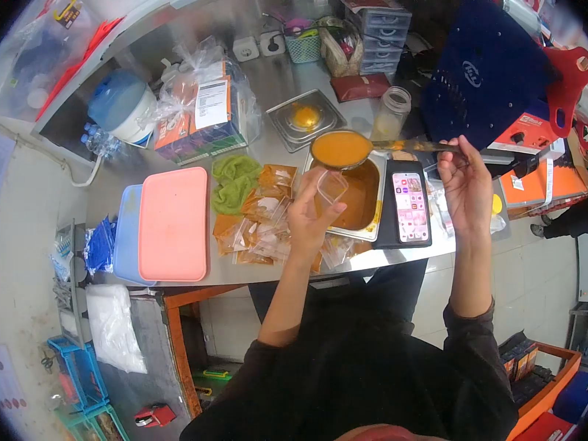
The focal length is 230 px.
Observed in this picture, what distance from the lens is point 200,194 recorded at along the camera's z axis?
0.55m

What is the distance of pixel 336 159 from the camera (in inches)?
7.92

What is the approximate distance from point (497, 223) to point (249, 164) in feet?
2.27

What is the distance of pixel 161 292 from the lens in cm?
55.3

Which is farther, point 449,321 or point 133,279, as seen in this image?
point 133,279

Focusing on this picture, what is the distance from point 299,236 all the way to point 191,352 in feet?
3.98

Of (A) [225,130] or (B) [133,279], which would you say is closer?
(A) [225,130]

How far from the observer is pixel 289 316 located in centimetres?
36.3

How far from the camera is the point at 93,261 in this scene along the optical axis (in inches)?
21.80

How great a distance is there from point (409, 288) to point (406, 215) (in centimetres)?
27.6

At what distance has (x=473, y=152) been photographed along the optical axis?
201 mm

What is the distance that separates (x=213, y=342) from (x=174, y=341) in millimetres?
888

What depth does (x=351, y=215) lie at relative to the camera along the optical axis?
51.1 centimetres

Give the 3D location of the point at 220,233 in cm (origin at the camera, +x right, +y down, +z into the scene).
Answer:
(-17.6, 3.1, 51.7)

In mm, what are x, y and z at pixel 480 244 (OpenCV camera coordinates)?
(229, 28, 206)

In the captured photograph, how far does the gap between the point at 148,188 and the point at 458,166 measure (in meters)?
0.73

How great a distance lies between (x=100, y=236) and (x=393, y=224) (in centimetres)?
89.5

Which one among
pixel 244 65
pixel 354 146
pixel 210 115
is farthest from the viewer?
pixel 244 65

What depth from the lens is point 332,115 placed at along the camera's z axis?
1.841 ft

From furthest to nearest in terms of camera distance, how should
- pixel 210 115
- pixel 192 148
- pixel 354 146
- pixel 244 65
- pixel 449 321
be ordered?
pixel 244 65 > pixel 192 148 > pixel 210 115 > pixel 449 321 > pixel 354 146

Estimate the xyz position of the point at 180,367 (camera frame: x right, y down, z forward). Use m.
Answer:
(-0.349, 0.445, 0.514)

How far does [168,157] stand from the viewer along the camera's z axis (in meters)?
0.53
